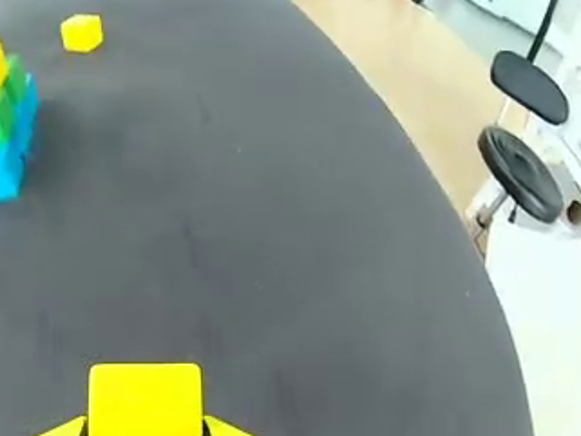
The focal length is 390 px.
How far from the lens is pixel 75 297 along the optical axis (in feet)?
0.573

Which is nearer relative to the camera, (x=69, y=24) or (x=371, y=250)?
(x=371, y=250)

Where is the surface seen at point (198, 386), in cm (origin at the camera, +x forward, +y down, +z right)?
(9.8, 4.7, -2.4)

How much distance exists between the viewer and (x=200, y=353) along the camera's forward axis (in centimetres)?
17.7

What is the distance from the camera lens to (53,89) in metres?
0.280

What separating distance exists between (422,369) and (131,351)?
166 mm

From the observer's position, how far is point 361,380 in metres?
0.192

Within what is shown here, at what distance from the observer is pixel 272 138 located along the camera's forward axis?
29.0cm

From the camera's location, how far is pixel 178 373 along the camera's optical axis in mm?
98

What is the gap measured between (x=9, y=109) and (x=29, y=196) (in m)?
0.062

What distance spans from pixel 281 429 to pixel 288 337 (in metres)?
0.049

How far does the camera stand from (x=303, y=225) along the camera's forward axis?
245 millimetres

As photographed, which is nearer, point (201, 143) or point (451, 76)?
point (201, 143)

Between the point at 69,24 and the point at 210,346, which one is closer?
the point at 210,346

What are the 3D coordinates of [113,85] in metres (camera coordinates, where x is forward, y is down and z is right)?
(0.294, -0.121, -0.143)

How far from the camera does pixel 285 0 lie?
513mm

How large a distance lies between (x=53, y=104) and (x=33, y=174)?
87mm

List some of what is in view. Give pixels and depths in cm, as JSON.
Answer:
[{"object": "held yellow cube", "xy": [145, 407], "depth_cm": 8.9}]
